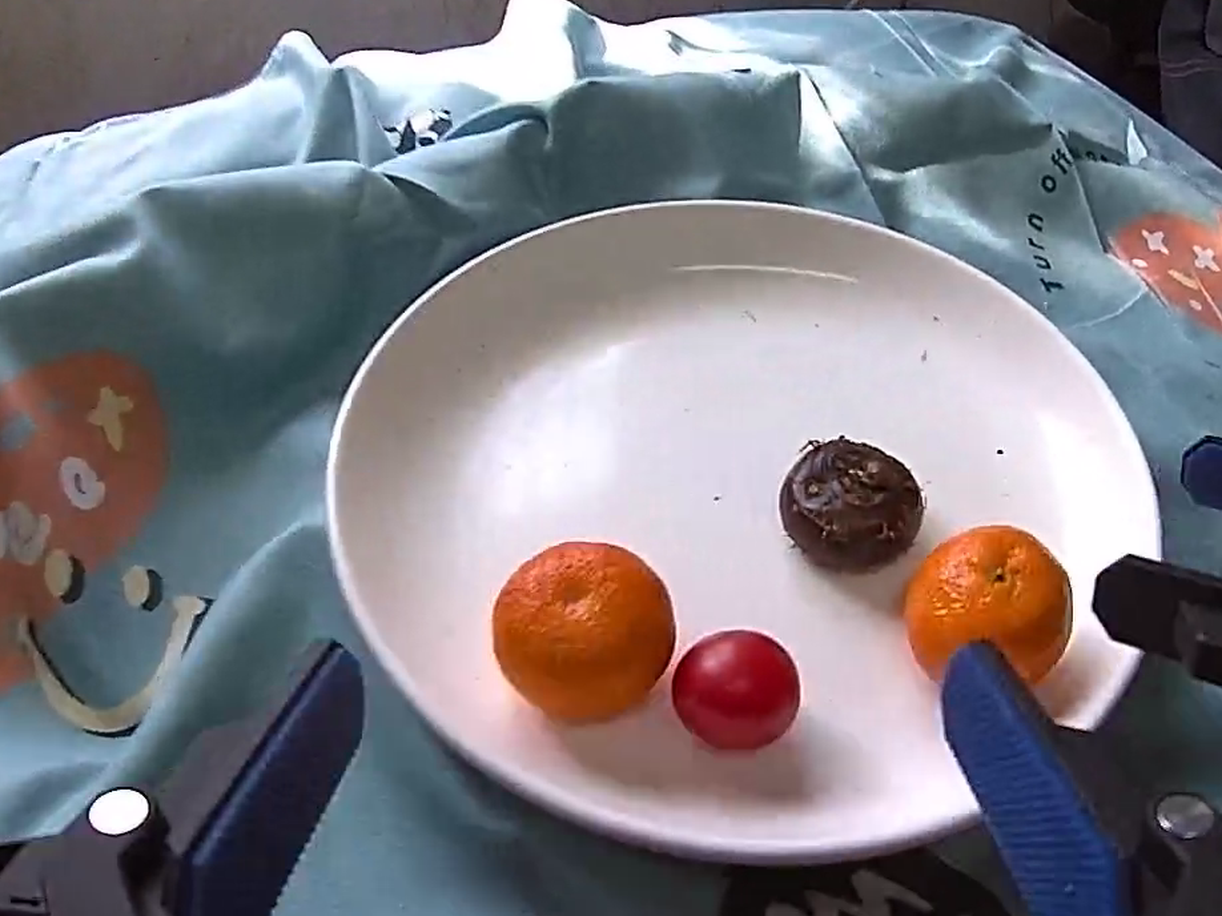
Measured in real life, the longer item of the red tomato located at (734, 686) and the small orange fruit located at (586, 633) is the small orange fruit.
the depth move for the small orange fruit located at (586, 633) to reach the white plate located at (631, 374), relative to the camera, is farther
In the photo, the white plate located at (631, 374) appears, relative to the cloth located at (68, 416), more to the right.
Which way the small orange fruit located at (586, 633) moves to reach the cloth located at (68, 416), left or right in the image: left.
